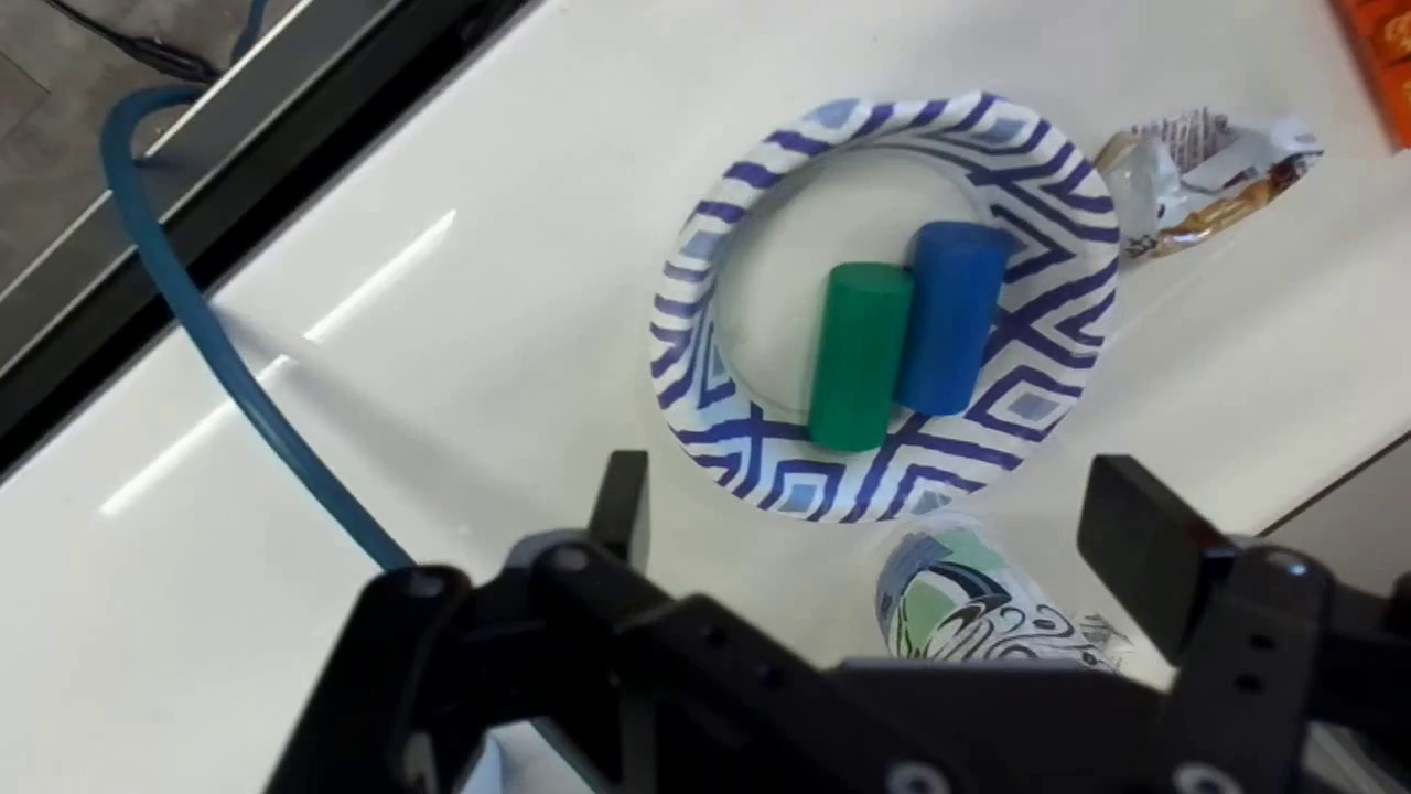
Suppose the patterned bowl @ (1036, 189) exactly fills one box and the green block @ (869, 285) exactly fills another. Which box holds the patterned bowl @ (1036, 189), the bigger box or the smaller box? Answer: the bigger box
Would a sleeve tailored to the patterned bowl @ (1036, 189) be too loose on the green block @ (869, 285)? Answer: yes
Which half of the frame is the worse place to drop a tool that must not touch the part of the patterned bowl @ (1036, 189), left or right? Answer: right
